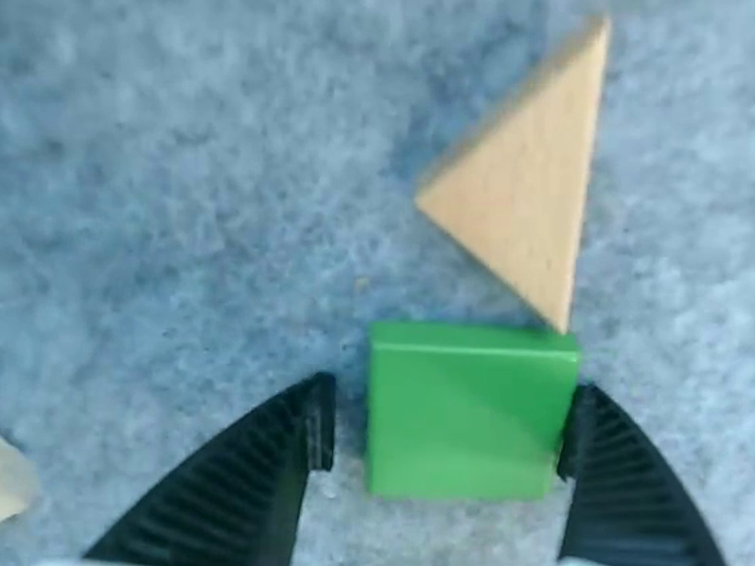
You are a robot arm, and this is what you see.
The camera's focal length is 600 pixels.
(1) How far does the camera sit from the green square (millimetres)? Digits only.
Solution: 104
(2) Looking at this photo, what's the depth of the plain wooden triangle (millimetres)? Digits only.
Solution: 79
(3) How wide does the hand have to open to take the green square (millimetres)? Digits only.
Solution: 34
